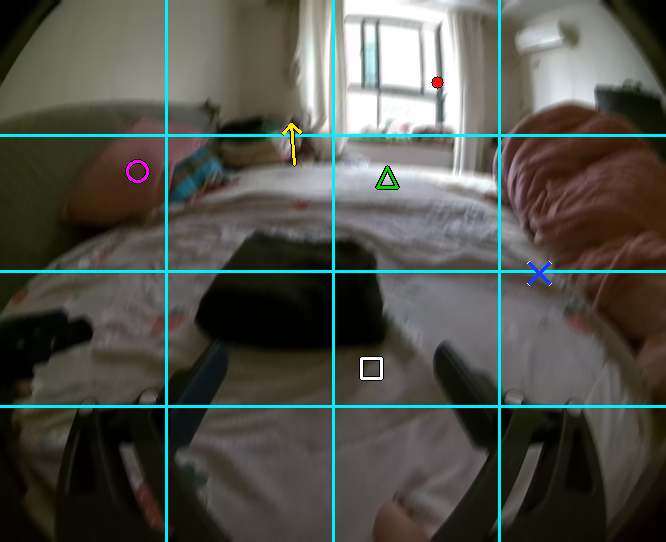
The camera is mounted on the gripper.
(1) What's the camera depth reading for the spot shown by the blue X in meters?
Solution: 0.341 m
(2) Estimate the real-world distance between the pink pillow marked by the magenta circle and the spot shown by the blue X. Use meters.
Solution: 1.085 m
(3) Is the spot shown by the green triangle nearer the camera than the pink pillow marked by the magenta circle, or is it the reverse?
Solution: the pink pillow marked by the magenta circle
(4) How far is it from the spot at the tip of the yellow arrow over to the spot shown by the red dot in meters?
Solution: 2.265 m
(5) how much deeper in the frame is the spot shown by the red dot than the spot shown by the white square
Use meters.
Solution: 2.381 m
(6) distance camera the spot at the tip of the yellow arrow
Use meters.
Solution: 2.194 m
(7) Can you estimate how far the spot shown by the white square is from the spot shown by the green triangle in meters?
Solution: 1.198 m
